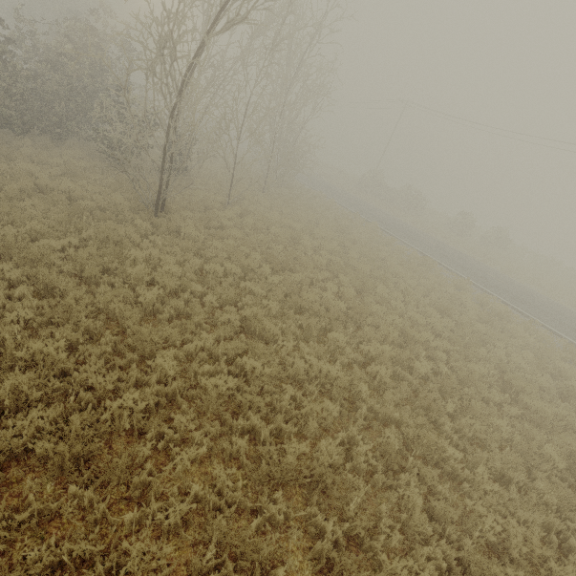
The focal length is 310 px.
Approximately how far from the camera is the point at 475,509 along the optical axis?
5573mm

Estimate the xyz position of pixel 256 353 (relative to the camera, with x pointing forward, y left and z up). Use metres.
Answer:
(6.84, 0.71, -1.47)

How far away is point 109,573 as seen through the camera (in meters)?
3.47

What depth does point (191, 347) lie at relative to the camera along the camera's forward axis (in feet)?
21.5

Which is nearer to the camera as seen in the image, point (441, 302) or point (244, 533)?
point (244, 533)

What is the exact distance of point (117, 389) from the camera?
4.98 meters

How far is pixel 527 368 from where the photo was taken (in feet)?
34.5

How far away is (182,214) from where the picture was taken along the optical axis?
525 inches

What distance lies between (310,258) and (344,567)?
420 inches

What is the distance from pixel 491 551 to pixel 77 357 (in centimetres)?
795

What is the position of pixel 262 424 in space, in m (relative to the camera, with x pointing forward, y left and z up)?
(5.37, 0.45, -2.39)

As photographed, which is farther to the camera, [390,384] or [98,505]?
[390,384]

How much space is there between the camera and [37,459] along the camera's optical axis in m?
4.18

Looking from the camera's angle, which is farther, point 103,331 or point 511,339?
point 511,339

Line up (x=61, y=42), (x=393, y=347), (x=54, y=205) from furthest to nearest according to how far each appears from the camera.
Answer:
1. (x=61, y=42)
2. (x=54, y=205)
3. (x=393, y=347)

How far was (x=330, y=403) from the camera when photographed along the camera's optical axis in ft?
20.4

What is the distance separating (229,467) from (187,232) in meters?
8.88

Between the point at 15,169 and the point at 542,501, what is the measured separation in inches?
697

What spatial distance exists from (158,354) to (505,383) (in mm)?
9971

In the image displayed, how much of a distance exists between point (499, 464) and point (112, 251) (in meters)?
10.4

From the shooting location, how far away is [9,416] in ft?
14.9

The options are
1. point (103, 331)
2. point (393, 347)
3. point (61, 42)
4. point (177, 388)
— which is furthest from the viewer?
point (61, 42)

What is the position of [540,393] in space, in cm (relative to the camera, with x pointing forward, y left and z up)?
(976, -798, -332)
